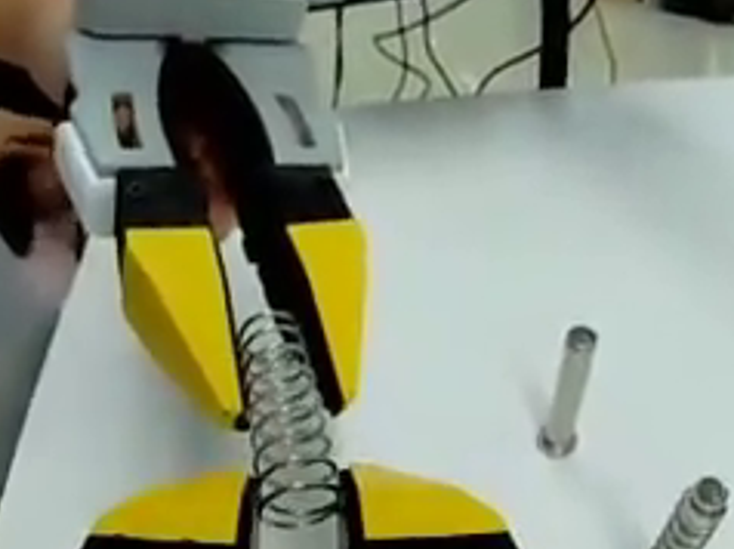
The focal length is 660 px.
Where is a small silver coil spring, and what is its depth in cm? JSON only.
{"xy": [294, 464], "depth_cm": 11.8}
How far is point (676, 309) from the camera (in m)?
0.30
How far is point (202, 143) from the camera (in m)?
0.22
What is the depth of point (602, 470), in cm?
21.7
